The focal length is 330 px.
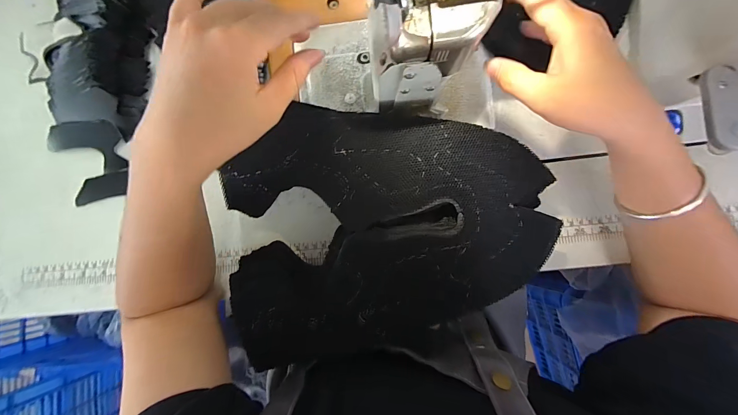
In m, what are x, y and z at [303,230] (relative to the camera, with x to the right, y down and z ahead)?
(-0.075, 0.026, 0.373)

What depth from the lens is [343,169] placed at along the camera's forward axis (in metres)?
0.29

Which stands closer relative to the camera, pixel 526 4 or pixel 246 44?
pixel 246 44

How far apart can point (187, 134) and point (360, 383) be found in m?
0.23

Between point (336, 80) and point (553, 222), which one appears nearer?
point (553, 222)

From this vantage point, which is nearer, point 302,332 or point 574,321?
point 302,332

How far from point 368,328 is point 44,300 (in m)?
0.38

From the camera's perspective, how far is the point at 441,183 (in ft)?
0.94

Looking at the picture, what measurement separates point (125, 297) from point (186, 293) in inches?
1.77

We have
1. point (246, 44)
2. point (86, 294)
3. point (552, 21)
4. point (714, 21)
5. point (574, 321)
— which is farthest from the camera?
point (574, 321)

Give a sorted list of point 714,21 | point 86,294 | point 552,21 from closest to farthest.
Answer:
point 552,21
point 714,21
point 86,294

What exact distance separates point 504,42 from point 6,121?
1.918ft

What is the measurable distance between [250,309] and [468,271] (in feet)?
0.64

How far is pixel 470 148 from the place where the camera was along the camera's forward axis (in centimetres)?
28.4

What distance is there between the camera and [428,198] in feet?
0.94

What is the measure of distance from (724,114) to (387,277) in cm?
30.0

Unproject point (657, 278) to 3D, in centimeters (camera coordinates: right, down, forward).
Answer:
(24.6, 6.0, 27.9)

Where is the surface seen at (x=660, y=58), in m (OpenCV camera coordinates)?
(0.284, -0.145, 0.319)

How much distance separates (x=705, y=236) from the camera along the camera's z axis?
24.5 centimetres

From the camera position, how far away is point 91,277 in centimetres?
38.3

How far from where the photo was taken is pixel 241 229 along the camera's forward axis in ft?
1.23

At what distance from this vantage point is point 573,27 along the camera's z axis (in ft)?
0.68

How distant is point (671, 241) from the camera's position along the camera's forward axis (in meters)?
0.26
